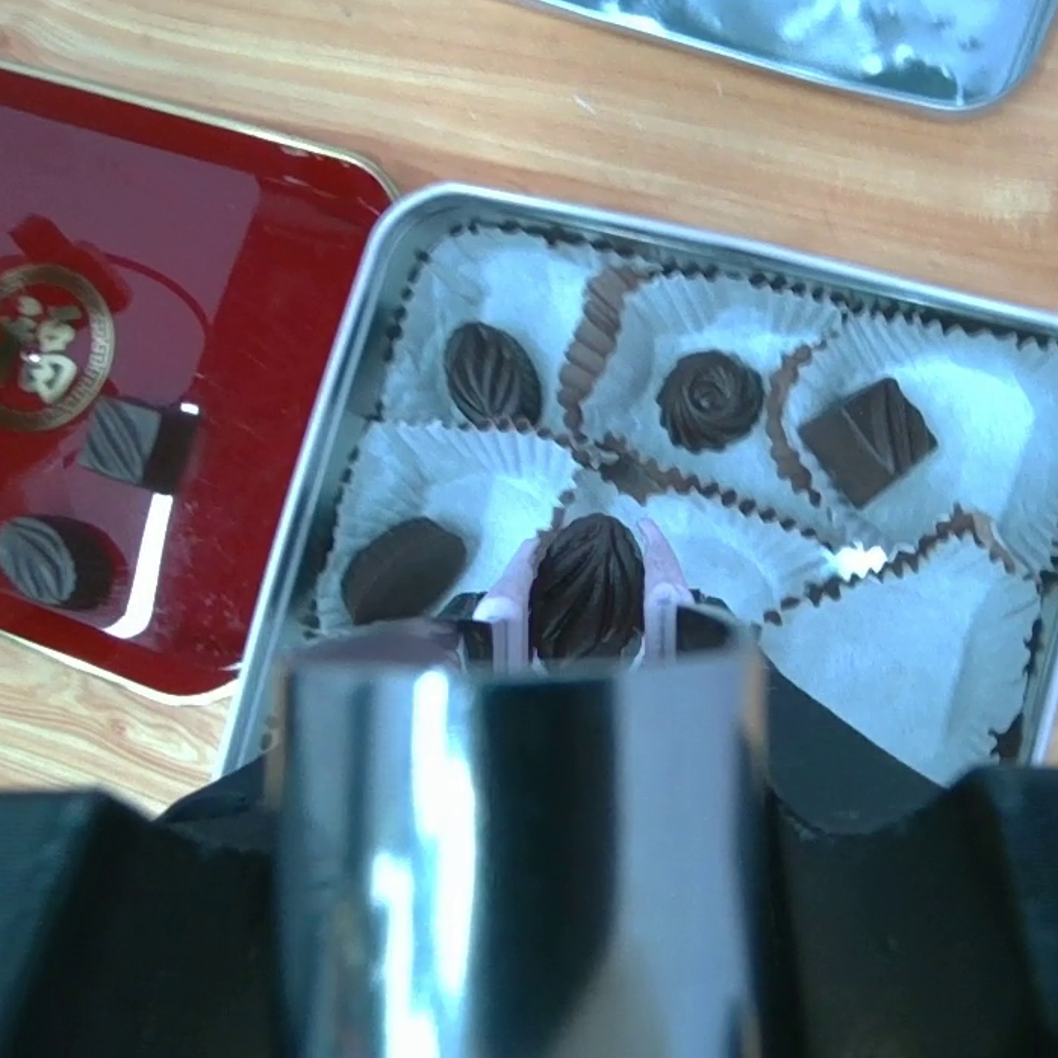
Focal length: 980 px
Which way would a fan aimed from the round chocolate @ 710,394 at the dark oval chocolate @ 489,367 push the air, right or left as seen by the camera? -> left
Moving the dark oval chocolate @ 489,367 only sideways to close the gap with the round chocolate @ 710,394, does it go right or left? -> right
